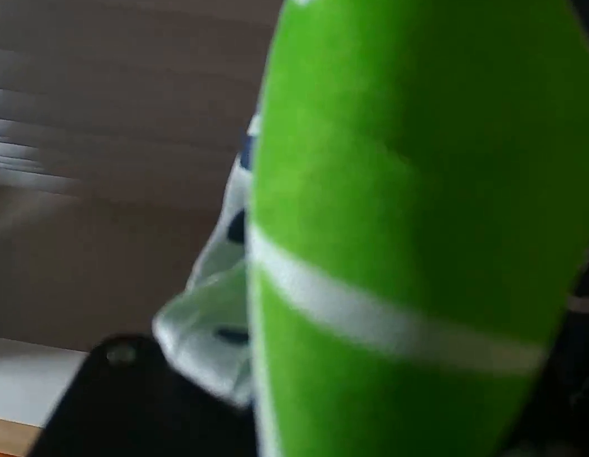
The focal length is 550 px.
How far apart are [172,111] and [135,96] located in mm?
110

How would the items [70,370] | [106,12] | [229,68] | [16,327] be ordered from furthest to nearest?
1. [16,327]
2. [70,370]
3. [229,68]
4. [106,12]

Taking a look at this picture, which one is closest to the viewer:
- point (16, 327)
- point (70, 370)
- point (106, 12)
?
point (106, 12)

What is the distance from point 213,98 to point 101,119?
41.2 centimetres

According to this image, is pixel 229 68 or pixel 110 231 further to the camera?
pixel 110 231

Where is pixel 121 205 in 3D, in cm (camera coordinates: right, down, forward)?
(-74.7, -8.3, 236.6)

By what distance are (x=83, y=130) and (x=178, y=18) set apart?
758 mm

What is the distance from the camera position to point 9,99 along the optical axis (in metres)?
1.52

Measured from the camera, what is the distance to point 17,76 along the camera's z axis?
4.545ft

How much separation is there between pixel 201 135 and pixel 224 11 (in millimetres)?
593

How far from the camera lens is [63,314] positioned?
90.25 inches

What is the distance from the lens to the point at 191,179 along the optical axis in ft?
6.41

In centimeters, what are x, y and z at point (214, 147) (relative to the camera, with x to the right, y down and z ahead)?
(-24.4, -23.3, 164.1)

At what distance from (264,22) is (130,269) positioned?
154.3cm

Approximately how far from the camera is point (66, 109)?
1531 mm

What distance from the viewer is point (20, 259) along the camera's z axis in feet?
7.69

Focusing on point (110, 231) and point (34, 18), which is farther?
point (110, 231)

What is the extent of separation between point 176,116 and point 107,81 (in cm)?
21.4

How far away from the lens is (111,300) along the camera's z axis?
2295 millimetres

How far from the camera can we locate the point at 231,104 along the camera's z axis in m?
1.38

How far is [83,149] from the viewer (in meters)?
1.82

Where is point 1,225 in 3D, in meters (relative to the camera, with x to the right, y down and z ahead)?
(-1.281, 0.018, 2.369)

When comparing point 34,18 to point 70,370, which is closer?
point 34,18
